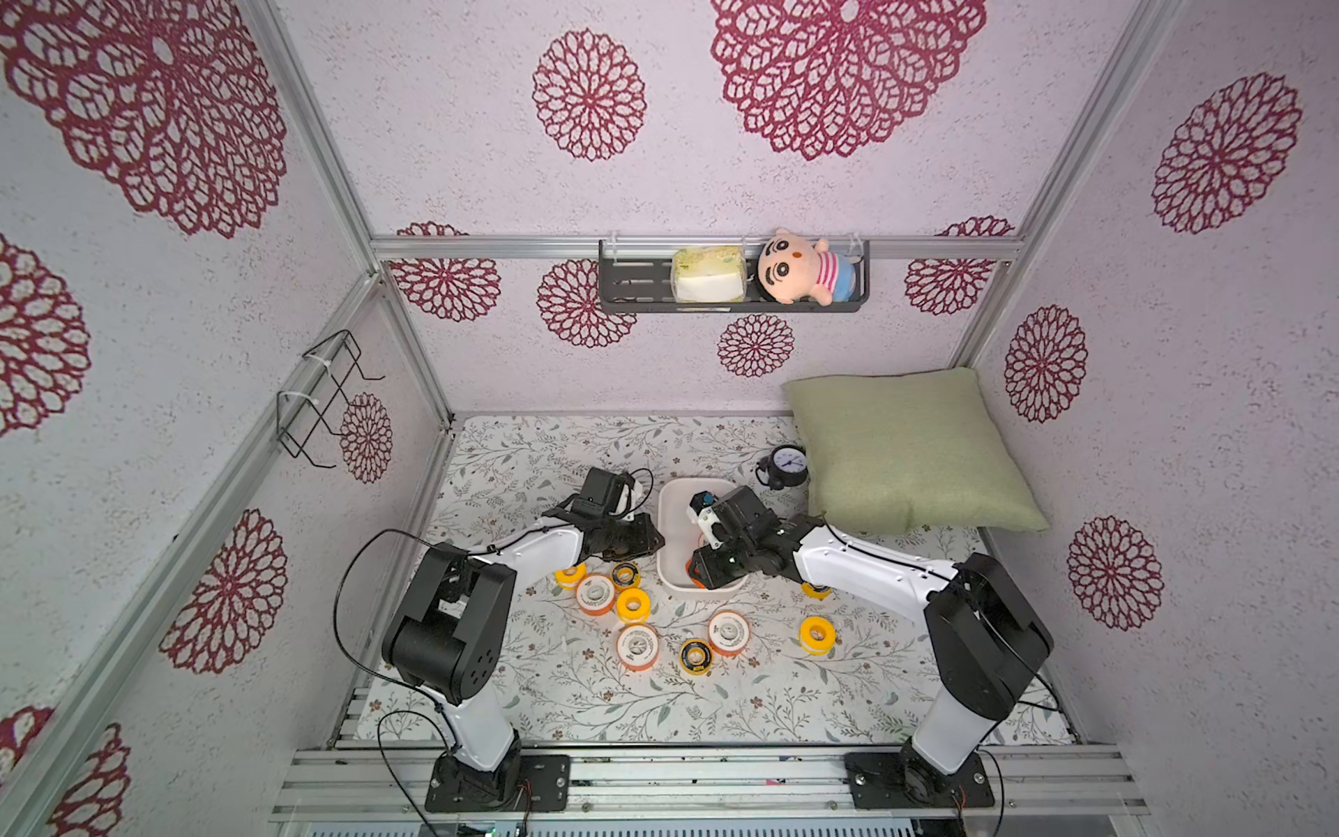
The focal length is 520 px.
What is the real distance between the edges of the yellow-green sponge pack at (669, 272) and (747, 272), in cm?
13.8
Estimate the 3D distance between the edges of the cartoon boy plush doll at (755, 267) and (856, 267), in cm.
17.6
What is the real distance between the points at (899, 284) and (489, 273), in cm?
81.2
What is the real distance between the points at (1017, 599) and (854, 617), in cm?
45.5
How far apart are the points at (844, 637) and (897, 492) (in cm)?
27.8
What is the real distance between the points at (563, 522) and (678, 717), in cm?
38.1
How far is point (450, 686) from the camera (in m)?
0.476
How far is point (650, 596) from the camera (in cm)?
94.0
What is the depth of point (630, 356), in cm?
115.9
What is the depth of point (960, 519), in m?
0.940
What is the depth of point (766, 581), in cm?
96.7
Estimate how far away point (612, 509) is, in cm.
79.1
